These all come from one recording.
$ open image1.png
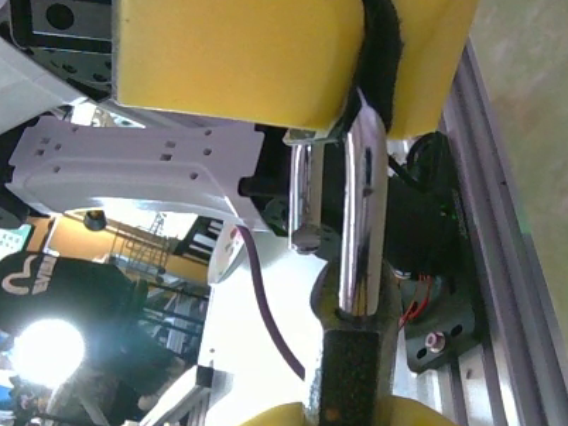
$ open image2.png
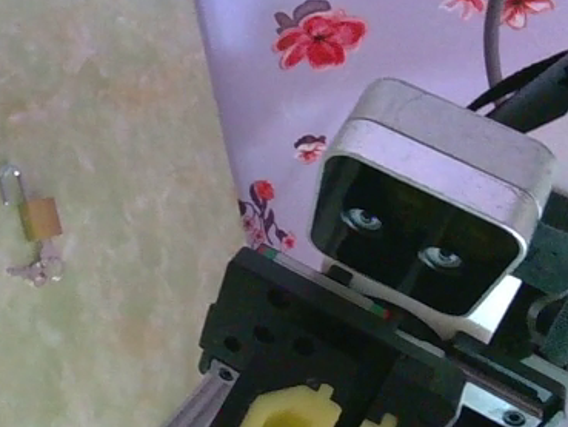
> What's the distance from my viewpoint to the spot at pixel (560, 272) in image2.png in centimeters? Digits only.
12.7
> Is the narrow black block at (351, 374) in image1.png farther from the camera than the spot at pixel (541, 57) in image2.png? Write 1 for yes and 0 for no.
0
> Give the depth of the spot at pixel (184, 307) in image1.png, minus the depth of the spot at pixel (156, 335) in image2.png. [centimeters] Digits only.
299.3
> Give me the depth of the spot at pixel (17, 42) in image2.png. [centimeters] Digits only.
40.0
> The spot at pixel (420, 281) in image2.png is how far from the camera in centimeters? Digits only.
13.4
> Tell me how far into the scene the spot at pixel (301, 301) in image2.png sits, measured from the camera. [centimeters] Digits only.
15.9
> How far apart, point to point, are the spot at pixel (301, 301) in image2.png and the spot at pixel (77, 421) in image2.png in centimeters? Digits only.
28.0
